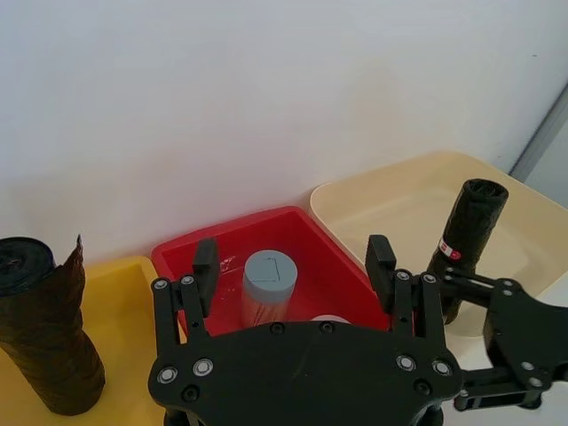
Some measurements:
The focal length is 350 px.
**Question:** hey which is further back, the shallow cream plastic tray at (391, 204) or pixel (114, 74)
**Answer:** shallow cream plastic tray at (391, 204)

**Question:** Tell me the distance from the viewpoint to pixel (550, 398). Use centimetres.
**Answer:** 35.4

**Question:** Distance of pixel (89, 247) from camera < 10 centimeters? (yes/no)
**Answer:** no

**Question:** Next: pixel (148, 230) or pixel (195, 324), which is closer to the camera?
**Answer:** pixel (195, 324)

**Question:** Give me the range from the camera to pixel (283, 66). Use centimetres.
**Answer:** 32.2

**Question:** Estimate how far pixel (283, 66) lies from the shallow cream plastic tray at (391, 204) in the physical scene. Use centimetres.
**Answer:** 31.9

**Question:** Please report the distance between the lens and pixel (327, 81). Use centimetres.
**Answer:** 36.2

